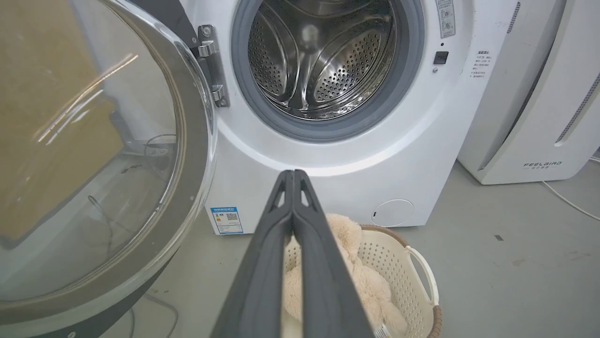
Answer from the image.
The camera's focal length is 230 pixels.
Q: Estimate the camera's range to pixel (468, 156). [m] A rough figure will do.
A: 0.85 m
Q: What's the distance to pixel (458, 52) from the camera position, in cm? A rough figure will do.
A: 39 cm
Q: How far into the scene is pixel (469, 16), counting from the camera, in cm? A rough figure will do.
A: 35 cm
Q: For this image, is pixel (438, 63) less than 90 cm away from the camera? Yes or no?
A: yes
